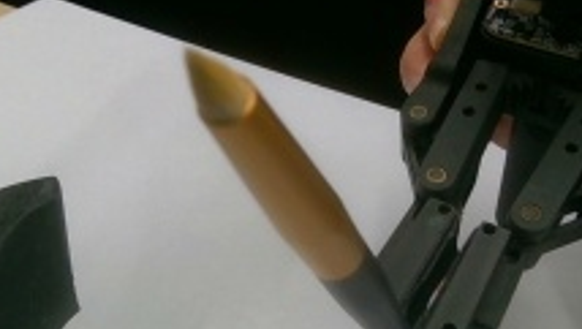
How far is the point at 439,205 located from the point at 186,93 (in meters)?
0.30

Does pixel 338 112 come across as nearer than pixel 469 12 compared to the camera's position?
No

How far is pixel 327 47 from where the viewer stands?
115.2cm

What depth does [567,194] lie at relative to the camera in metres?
0.15

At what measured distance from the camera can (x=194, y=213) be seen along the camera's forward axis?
0.32 meters

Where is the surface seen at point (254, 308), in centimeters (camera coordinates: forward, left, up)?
(27.4, 1.7, -6.7)

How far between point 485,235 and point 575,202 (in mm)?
30

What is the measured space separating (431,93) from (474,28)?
3.0 cm

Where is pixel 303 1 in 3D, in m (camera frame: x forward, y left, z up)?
(1.117, -0.023, 0.310)

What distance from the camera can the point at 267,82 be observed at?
476 mm

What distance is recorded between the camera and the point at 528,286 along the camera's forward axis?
0.34m

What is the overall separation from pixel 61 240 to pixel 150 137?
29.2 centimetres

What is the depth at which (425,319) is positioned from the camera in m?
0.14

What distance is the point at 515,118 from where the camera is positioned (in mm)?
192

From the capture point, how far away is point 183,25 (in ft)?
3.92

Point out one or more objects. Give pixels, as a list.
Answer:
- gold-tipped pen (286,186)

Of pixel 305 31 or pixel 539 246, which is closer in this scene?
pixel 539 246

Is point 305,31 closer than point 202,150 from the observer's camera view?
No
